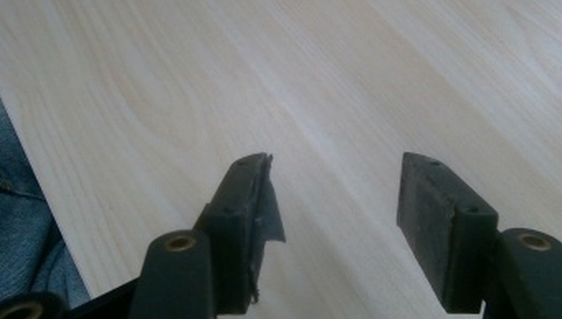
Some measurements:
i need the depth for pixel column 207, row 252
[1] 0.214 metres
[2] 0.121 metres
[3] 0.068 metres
3
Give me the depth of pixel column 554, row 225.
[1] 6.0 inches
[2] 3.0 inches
1
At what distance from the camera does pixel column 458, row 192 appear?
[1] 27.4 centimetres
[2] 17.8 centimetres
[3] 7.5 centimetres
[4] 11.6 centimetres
3
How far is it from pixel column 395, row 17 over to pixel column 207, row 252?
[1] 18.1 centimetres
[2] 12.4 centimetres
1
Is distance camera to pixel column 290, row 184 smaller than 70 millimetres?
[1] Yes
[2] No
2
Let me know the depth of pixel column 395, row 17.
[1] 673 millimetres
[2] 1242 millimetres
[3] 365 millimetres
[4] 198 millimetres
4
